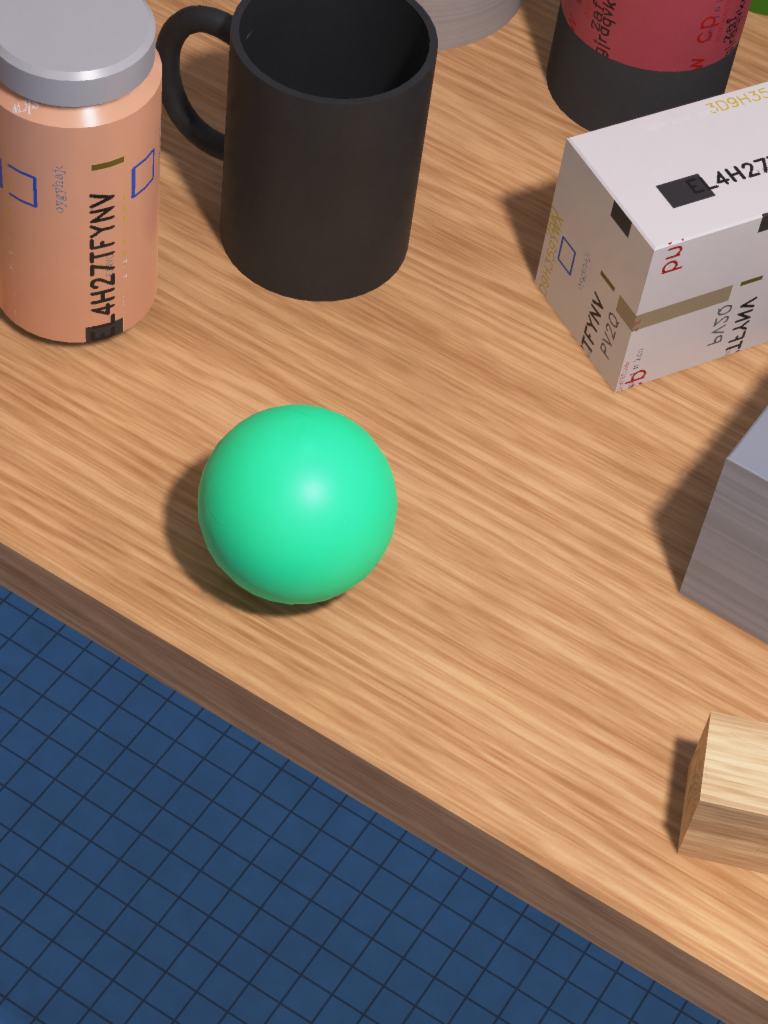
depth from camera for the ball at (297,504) 68.2 cm.
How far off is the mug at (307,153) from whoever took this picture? 76.1 cm.
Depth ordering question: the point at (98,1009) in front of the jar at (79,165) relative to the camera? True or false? False.
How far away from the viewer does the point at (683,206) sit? 76.0 cm.
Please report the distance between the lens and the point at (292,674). 71.3 cm.
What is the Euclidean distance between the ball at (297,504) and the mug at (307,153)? 14.8 cm.
